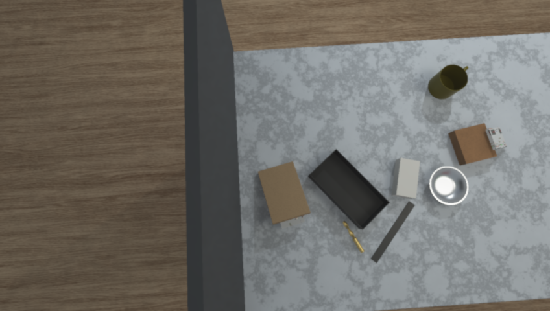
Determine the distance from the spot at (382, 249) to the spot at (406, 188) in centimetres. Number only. 18.5
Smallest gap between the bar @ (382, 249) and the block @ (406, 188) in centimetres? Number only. 0.7
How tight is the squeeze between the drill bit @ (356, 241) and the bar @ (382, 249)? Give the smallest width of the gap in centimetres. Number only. 2.8
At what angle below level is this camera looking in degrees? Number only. 80
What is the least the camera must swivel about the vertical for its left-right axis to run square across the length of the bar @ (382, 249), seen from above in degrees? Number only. 36
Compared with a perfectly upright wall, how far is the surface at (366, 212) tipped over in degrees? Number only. 89
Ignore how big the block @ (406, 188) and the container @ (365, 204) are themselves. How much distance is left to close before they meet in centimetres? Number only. 3.0
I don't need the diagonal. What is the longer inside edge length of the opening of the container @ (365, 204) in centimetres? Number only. 20.3
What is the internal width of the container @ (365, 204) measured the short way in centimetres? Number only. 10.3
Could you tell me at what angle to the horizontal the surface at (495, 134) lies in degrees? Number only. 32
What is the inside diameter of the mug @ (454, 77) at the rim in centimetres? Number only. 7.8
